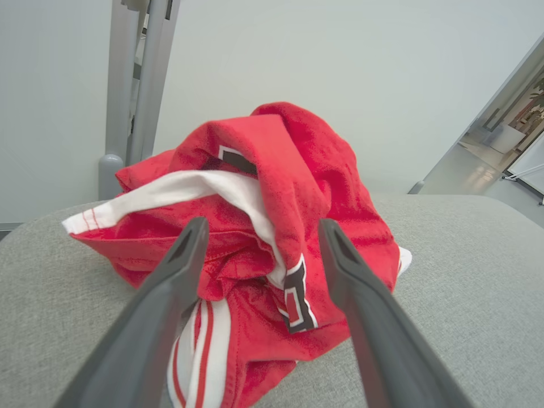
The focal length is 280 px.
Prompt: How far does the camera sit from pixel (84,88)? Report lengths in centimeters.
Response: Looks like 44.1 centimeters.

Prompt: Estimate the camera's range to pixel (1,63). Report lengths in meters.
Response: It's about 0.372 meters away.

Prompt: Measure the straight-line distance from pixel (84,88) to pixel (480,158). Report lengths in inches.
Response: Around 138.8 inches, point to point.

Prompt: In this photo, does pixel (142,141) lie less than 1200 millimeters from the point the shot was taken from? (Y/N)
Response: Y

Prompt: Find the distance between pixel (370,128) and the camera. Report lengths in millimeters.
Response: The camera is 750 millimeters from pixel (370,128).

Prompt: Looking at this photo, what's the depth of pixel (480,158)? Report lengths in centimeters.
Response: Somewhere near 297.8 centimeters.

